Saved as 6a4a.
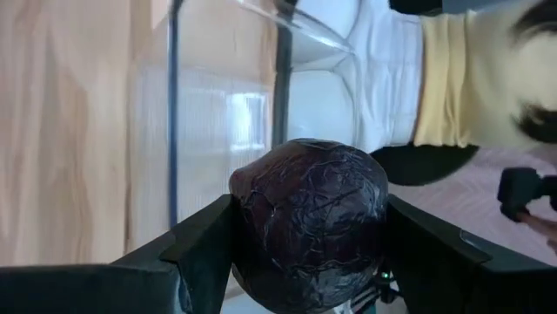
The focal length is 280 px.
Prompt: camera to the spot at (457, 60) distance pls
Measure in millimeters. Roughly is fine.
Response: 543 mm

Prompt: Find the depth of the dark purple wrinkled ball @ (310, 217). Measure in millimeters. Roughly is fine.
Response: 84 mm

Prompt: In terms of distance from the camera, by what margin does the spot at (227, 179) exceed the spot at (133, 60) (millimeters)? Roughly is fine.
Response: 61 mm

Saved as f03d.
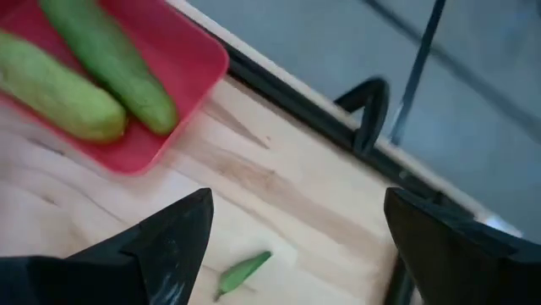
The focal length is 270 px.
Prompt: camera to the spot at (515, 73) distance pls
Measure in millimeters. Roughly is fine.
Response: 1841 mm

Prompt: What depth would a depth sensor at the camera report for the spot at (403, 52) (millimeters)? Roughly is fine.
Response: 1527 mm

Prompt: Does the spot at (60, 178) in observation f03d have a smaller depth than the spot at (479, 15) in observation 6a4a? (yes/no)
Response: Yes

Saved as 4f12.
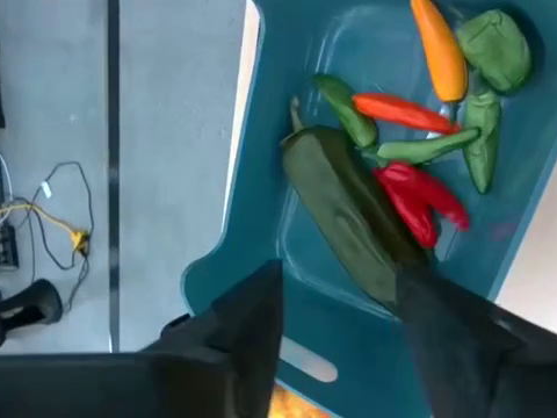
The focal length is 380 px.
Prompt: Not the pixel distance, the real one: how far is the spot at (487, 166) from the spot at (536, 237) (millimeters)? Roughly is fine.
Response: 45 mm

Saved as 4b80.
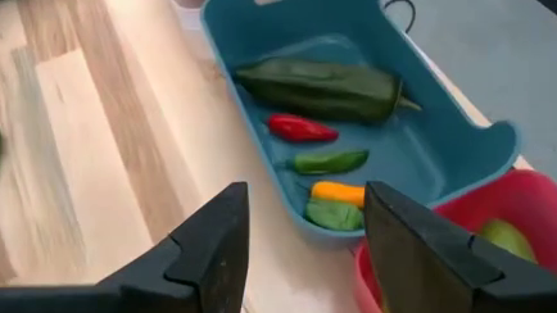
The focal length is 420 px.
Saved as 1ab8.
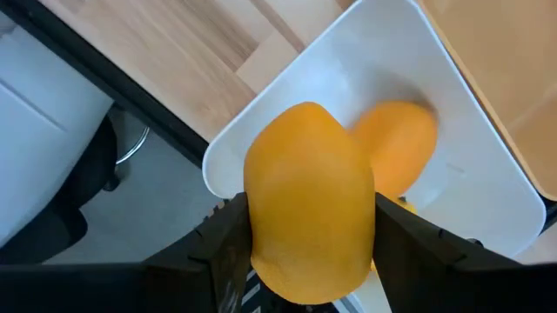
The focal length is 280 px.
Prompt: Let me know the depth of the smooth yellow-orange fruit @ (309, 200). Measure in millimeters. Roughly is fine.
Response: 87 mm

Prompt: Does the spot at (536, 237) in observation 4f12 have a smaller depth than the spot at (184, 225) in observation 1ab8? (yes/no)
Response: Yes

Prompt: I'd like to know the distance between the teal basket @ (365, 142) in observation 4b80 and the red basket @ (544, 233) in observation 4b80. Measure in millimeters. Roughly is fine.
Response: 130 mm

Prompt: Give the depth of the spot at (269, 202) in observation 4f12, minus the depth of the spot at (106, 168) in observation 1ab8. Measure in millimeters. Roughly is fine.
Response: -252 mm

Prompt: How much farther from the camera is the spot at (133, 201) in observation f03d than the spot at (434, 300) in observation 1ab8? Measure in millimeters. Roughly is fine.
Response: 173 mm

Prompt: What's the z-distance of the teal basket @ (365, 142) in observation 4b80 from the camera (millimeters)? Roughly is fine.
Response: 325 mm

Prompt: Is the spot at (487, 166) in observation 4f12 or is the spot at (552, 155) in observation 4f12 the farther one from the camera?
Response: The spot at (487, 166) in observation 4f12

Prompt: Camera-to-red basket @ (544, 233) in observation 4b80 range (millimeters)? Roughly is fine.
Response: 252 mm

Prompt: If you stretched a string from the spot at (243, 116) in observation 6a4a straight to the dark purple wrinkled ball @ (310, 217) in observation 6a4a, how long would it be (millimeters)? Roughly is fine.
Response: 199 mm

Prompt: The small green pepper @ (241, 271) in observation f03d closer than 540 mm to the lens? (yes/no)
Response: Yes

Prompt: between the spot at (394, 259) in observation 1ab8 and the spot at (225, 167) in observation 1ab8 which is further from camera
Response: The spot at (225, 167) in observation 1ab8

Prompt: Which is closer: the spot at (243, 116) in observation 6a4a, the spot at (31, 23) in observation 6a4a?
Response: The spot at (31, 23) in observation 6a4a

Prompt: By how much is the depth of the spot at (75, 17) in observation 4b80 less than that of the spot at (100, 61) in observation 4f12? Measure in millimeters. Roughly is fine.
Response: 1149 mm

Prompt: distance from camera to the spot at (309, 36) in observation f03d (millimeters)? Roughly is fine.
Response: 1338 mm

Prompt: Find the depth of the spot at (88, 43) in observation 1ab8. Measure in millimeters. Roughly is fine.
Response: 193 mm

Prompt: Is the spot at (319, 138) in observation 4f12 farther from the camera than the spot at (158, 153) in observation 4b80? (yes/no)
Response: No

